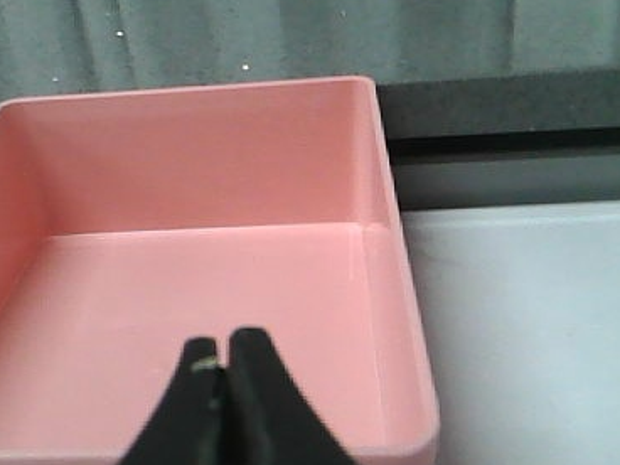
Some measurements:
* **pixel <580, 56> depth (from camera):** 21.3 inches.
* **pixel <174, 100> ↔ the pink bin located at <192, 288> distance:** 4.6 inches.
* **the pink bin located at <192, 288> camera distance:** 19.2 inches.
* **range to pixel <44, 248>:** 21.2 inches.
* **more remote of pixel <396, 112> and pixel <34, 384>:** Pixel <396, 112>.
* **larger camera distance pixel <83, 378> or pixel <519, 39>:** Pixel <519, 39>.
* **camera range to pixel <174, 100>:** 19.9 inches.
